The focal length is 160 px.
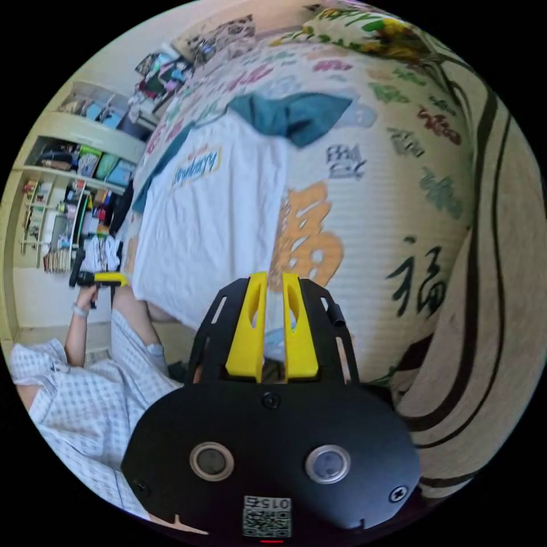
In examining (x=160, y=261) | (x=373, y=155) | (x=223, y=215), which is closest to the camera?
(x=373, y=155)

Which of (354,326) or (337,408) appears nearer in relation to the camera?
(337,408)

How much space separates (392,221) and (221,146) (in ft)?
1.450

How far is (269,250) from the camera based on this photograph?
10.86 inches

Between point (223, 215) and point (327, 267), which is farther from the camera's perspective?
point (223, 215)

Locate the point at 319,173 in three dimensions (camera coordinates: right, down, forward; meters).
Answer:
(0.084, -0.184, 0.237)

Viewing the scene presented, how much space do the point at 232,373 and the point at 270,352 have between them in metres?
0.231

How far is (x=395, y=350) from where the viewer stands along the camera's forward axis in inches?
7.39

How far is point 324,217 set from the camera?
0.776 ft

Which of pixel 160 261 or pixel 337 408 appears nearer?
pixel 337 408

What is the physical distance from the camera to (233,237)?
0.309 meters

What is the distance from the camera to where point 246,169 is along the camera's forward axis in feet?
0.981

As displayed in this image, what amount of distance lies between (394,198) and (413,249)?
0.278 ft

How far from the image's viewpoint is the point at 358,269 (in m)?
0.216

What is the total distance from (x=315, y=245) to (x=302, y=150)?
0.195 m

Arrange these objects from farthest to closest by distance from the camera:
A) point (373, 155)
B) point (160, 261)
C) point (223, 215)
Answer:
1. point (160, 261)
2. point (223, 215)
3. point (373, 155)

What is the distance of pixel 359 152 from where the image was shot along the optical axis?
20.6 cm

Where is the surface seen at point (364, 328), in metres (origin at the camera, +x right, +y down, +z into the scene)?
(0.140, 0.074, 0.210)

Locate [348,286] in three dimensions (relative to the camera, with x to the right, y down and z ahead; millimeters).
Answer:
(115, 11, 221)

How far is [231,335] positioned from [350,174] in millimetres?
290

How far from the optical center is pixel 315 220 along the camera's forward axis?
24.2 centimetres

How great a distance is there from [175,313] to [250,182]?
0.413m

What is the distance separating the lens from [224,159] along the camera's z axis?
328 mm
